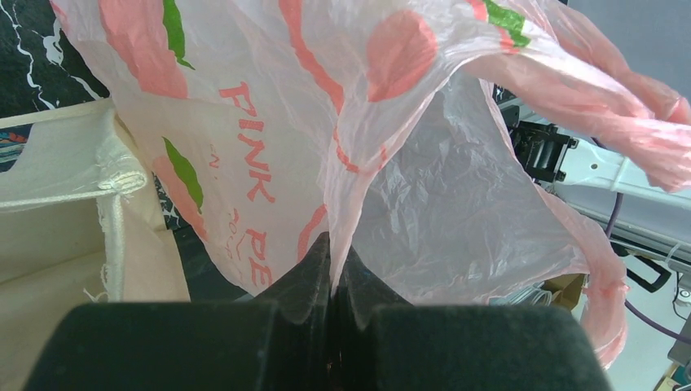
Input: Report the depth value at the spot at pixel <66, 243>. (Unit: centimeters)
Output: 32.0 centimeters
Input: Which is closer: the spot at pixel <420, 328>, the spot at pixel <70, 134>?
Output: The spot at pixel <420, 328>
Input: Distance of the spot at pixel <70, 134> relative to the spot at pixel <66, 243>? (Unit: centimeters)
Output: 14.7 centimeters
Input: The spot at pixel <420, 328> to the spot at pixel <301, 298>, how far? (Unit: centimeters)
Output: 5.2 centimeters
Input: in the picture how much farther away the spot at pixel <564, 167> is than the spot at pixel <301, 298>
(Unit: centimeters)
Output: 38.9 centimeters
